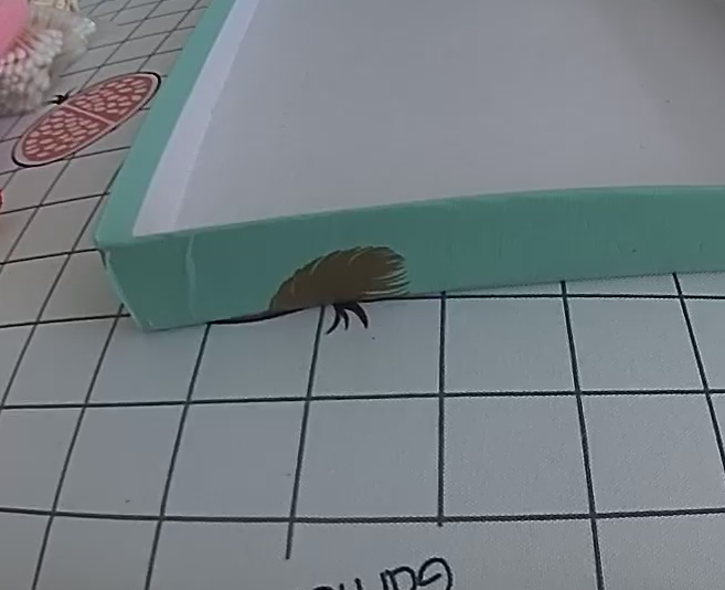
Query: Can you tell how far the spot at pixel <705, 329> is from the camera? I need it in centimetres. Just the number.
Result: 14.5
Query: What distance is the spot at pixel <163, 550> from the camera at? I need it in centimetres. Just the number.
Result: 12.7
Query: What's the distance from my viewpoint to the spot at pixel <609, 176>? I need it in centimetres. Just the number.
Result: 18.7
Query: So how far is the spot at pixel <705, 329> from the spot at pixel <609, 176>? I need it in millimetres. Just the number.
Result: 61
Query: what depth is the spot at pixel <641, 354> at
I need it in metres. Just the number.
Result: 0.143
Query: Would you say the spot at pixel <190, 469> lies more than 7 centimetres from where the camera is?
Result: yes
